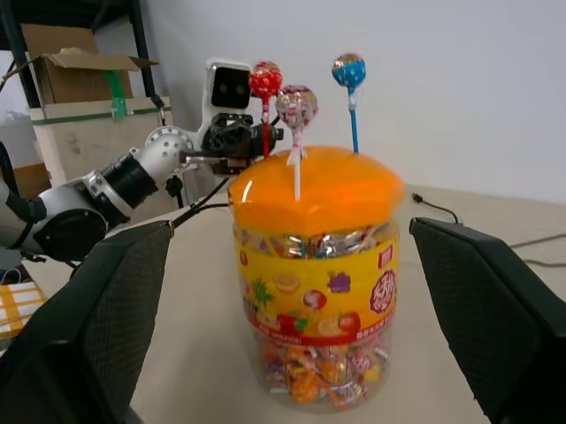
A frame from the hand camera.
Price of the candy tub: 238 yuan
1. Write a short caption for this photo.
Robot gripper facing a tub of lollipops
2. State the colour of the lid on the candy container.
The lid is orange.
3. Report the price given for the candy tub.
The candy tub is priced at 238 yuan.
4. Are the camera and the jar @ (318, 291) separated by more than 21 in?
no
5. In this picture, how far from the camera is the point at (225, 90)? In inches, please. Number only.
13.7
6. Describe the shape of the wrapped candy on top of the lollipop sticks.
Round, like a ball
